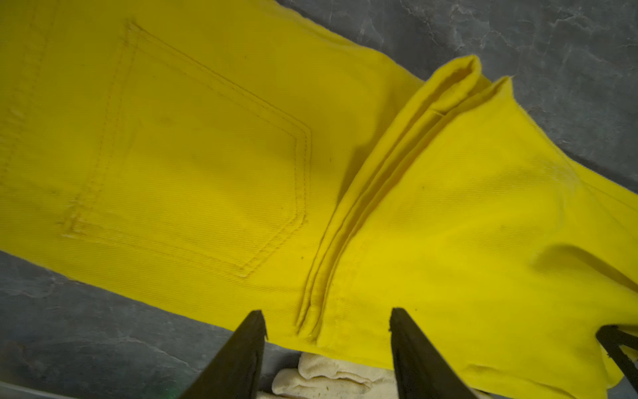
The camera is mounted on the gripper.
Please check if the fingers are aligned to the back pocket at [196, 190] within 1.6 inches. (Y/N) N
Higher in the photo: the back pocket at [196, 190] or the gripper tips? In the photo, the back pocket at [196, 190] appears higher than the gripper tips.
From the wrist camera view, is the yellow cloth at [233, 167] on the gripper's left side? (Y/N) Y
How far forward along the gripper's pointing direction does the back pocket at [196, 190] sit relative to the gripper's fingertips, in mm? The back pocket at [196, 190]: 76 millimeters.
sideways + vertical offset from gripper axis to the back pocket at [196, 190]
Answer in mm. To center the back pocket at [196, 190] on the tool axis, the gripper moves 85 millimeters to the left and 23 millimeters up.
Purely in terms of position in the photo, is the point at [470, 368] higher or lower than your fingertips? The point at [470, 368] is lower in the photo.
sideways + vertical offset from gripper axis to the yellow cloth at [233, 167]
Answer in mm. You'd move 59 millimeters to the left and 37 millimeters up.
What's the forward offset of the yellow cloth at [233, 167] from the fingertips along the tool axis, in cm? Something like 8.1 centimeters.
